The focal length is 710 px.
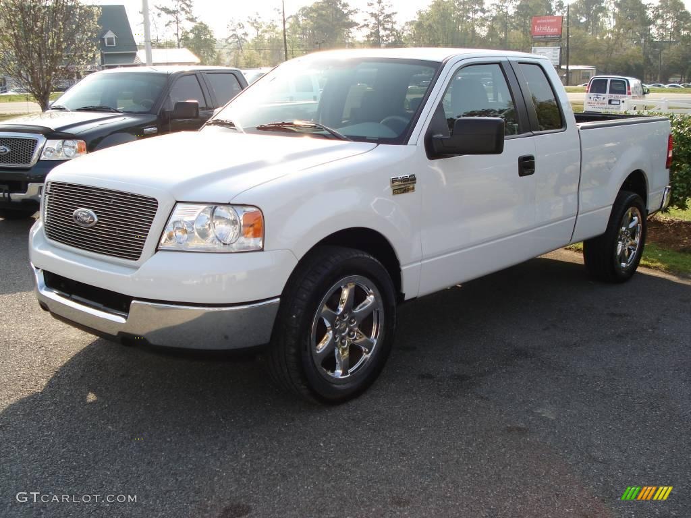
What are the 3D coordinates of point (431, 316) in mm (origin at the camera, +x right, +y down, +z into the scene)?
(663, 444, 5445)

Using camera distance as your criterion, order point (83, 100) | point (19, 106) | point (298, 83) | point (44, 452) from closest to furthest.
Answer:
point (44, 452), point (298, 83), point (83, 100), point (19, 106)

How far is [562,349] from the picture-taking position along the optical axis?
4742 millimetres

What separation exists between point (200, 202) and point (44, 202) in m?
1.23

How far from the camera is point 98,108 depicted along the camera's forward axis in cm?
887

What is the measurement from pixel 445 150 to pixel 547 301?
2.34 meters

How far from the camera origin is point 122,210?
3439mm

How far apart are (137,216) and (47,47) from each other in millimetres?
17260

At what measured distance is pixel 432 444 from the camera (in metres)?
3.43

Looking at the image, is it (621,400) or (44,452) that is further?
(621,400)

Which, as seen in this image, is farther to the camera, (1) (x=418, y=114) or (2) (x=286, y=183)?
(1) (x=418, y=114)

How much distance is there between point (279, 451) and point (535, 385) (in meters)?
1.63

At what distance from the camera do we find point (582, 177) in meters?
5.48

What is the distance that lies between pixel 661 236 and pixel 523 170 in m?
4.64

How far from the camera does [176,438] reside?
3.44 m

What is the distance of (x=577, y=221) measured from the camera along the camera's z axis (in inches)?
218

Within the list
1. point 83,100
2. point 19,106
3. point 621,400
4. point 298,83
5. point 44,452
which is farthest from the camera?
point 19,106

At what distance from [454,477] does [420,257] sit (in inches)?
54.9

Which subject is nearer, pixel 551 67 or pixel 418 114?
pixel 418 114

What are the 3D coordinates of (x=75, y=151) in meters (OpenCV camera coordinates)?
(-2.97, -1.19, 7.80)

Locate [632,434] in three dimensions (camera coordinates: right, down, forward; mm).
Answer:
(1448, 883, 3566)

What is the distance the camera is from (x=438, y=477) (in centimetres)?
313

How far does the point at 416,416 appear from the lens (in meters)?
3.71
